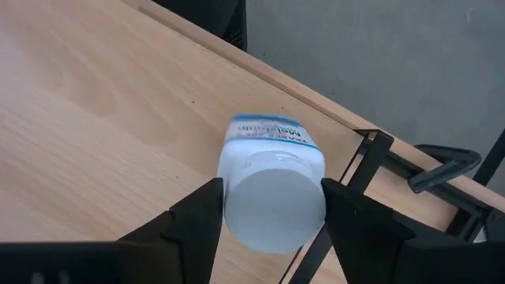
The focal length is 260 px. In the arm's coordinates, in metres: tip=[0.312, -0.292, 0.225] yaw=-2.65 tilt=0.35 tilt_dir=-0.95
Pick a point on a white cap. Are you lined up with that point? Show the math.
White cap: pixel (274, 199)
Where the gripper would land: (274, 187)
Error right in the image ≈ -0.001 m
Error up in the image ≈ -0.002 m
Image right, in the arm's axes = (cos(yaw), sin(yaw)) = (cos(-2.65), sin(-2.65)) = (-0.882, -0.472)
Image up, in the arm's axes = (-sin(yaw), cos(yaw)) = (0.472, -0.882)
Move = error right × image right + error up × image up = -0.001 × (-0.882, -0.472) + (-0.002) × (0.472, -0.882) = (0.000, 0.002) m
New position = tip + move = (0.312, -0.292) + (0.000, 0.002) = (0.312, -0.290) m
Distance to move = √(0.000² + 0.002²) = 0.002 m
Lined up (within 0.02 m)? 0.002 < 0.02, so yes
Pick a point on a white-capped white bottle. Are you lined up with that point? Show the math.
White-capped white bottle: pixel (271, 170)
Where the gripper would land: (274, 187)
Error right in the image ≈ -0.002 m
Error up in the image ≈ 0.009 m
Image right, in the arm's axes = (cos(yaw), sin(yaw)) = (cos(-2.65), sin(-2.65)) = (-0.882, -0.472)
Image up, in the arm's axes = (-sin(yaw), cos(yaw)) = (0.472, -0.882)
Move = error right × image right + error up × image up = -0.002 × (-0.882, -0.472) + 0.009 × (0.472, -0.882) = (0.006, -0.007) m
New position = tip + move = (0.312, -0.292) + (0.006, -0.007) = (0.318, -0.299) m
Distance to move = √(0.006² + (-0.007)²) = 0.009 m
Lined up (within 0.02 m)? 0.009 < 0.02, so yes
